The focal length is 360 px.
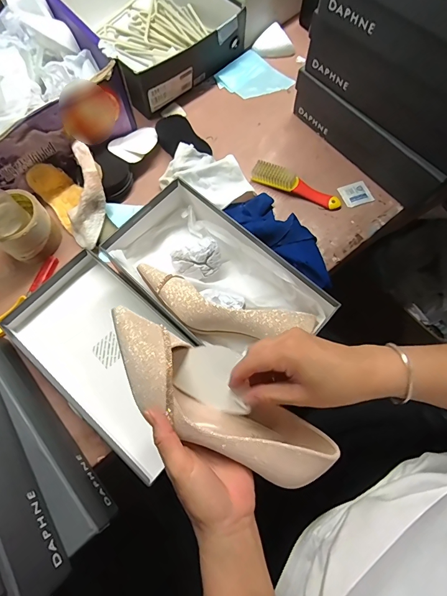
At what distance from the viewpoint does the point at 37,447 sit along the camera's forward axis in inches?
16.01

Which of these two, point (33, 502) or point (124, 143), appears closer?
point (33, 502)

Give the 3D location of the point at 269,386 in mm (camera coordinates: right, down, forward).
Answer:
(43, 82, 341)

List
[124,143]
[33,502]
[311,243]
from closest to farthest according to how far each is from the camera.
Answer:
[33,502]
[311,243]
[124,143]

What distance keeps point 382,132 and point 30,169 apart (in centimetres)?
55.6

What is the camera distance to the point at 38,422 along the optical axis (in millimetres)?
429

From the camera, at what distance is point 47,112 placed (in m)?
0.50

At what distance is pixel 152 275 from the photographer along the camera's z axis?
478 mm

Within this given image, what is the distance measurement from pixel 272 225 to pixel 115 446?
1.256 feet

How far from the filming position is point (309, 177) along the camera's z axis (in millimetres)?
627

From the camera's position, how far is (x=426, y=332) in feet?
2.67

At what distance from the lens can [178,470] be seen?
1.014 feet

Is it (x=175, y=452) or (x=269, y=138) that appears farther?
(x=269, y=138)

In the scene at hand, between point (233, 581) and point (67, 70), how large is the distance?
684mm

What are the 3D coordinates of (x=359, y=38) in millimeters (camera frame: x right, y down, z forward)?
(180, -345, 451)

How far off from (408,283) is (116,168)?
0.72 m

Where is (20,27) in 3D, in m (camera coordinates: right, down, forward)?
(-0.341, -0.456, 0.564)

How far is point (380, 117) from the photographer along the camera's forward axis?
0.51 m

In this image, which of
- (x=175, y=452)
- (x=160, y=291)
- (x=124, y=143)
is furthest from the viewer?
(x=124, y=143)

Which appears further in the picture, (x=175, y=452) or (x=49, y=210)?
(x=49, y=210)

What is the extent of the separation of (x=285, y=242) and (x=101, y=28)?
633 millimetres

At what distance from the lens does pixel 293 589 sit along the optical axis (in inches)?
14.25

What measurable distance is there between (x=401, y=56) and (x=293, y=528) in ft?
2.02
